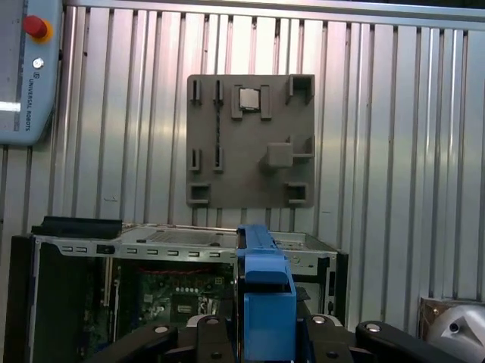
Query: I need the width of the grey holder. (in centimetres) Number only.
Result: 20.0
